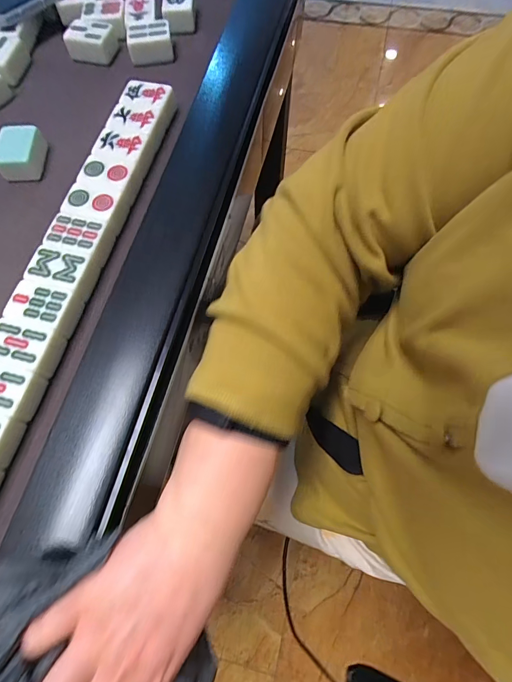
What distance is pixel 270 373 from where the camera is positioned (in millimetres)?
212

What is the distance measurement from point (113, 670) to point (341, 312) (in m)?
0.237

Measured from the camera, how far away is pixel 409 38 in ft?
6.196

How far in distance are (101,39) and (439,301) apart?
481mm

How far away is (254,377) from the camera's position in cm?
21.1

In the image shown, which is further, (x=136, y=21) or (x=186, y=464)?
(x=136, y=21)

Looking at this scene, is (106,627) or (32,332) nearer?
(106,627)

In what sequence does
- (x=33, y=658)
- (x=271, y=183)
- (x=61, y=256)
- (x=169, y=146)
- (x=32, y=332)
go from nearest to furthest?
(x=33, y=658) → (x=32, y=332) → (x=61, y=256) → (x=169, y=146) → (x=271, y=183)

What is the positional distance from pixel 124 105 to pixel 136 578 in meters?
0.417

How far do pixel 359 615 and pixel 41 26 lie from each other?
1.220m

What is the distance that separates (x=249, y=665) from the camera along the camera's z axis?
787mm

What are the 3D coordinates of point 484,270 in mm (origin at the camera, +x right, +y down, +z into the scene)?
(101, -31, 165)

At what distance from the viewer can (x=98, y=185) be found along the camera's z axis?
1.072ft

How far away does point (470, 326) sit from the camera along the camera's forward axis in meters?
0.170

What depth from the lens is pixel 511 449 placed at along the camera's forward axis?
0.135 metres

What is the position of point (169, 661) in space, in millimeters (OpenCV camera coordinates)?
(-49, 180, 191)

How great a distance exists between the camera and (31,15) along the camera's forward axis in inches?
17.15

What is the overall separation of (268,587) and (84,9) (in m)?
1.095

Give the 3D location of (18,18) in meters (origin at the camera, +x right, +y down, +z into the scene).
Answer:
(-0.276, -0.373, 0.424)

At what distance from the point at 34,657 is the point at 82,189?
338 millimetres

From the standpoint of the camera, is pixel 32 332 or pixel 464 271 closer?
pixel 464 271

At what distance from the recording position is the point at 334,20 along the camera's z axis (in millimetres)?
2002

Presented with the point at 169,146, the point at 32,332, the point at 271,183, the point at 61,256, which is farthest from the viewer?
the point at 271,183
